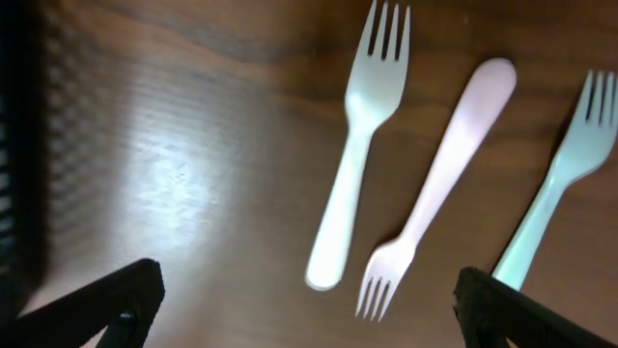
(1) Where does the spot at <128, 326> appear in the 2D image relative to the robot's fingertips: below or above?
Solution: Below.
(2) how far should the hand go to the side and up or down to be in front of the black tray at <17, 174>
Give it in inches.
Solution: 5.8 inches to the left, then 0.2 inches up.
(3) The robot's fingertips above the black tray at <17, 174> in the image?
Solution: No.
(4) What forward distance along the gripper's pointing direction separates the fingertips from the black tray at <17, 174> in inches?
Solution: 2.8 inches.
